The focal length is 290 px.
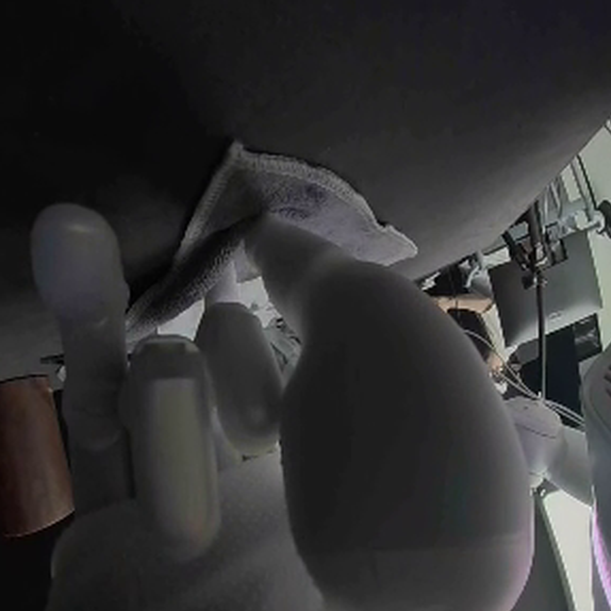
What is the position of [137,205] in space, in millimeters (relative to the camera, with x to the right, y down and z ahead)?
(-55, -27, 83)

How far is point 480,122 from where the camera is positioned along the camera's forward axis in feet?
0.363

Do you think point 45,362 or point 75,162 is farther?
point 45,362

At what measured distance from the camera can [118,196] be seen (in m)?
0.075

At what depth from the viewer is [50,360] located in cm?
17.0

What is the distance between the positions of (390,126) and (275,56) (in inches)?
2.24

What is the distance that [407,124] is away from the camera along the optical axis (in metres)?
0.100

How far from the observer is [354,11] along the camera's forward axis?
5.3cm

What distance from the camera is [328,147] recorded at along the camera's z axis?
0.327 ft

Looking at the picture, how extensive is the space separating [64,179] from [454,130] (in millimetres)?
148

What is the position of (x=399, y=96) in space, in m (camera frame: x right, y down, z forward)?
(0.032, -0.056, 0.085)

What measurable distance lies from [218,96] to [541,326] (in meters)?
0.935

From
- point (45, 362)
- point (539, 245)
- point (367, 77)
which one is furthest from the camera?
point (539, 245)

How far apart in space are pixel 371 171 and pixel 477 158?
0.254 feet

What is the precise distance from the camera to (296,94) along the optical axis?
7.2 centimetres

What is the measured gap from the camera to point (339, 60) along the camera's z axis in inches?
2.56

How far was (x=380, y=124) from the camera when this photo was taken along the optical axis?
0.315ft

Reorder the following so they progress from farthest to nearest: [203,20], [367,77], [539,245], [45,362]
[539,245], [45,362], [367,77], [203,20]

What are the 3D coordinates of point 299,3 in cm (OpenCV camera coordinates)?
(0.0, -5.0, 4.7)

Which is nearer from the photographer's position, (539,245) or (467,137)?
(467,137)

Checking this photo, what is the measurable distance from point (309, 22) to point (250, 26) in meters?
0.013

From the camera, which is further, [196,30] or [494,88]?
[494,88]

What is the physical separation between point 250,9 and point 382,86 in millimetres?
48
